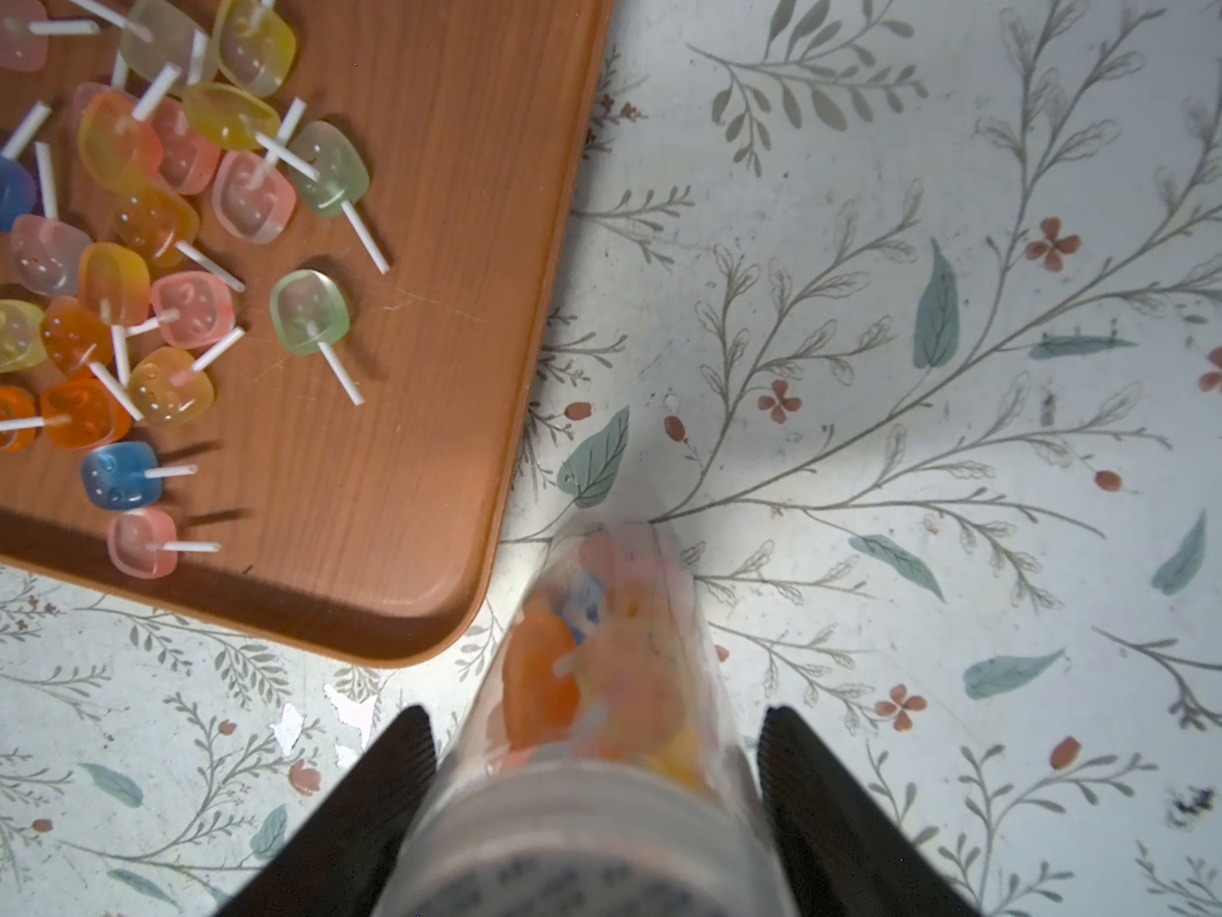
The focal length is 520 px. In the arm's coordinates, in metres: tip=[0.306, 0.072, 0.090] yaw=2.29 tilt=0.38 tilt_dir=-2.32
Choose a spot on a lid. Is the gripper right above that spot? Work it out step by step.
Lid: pixel (588, 860)
Going straight down, the gripper lands at: (615, 584)
Offset right in the picture ≈ 0.000 m
Offset up in the picture ≈ 0.013 m (measured parallel to the ground, though from here the point appears below the landing spot)
Picture right, in the arm's axes = (cos(yaw), sin(yaw)) = (cos(2.29), sin(2.29)) = (-0.659, 0.752)
Picture up, in the arm's axes = (-sin(yaw), cos(yaw)) = (-0.752, -0.659)
Move = offset right × picture right + offset up × picture up = 0.000 × (-0.659, 0.752) + 0.013 × (-0.752, -0.659) = (-0.010, -0.009) m
Target = tip + move = (0.306, 0.072) + (-0.010, -0.009) = (0.296, 0.063) m
Distance to move = √((-0.010)² + (-0.009)²) = 0.013 m
Lined up (within 0.02 m)? 0.013 < 0.02, so yes
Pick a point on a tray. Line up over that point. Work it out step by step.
Tray: pixel (348, 502)
Going straight down, the gripper lands at: (615, 584)
Offset right in the picture ≈ -0.087 m
Offset up in the picture ≈ 0.025 m
Picture right, in the arm's axes = (cos(yaw), sin(yaw)) = (cos(2.29), sin(2.29)) = (-0.659, 0.752)
Picture up, in the arm's axes = (-sin(yaw), cos(yaw)) = (-0.752, -0.659)
Move = offset right × picture right + offset up × picture up = -0.087 × (-0.659, 0.752) + 0.025 × (-0.752, -0.659) = (0.039, -0.082) m
Target = tip + move = (0.306, 0.072) + (0.039, -0.082) = (0.345, -0.010) m
Distance to move = √(0.039² + (-0.082)²) = 0.091 m
Lined up before moving (within 0.02 m)? 0.091 ≥ 0.02, so no
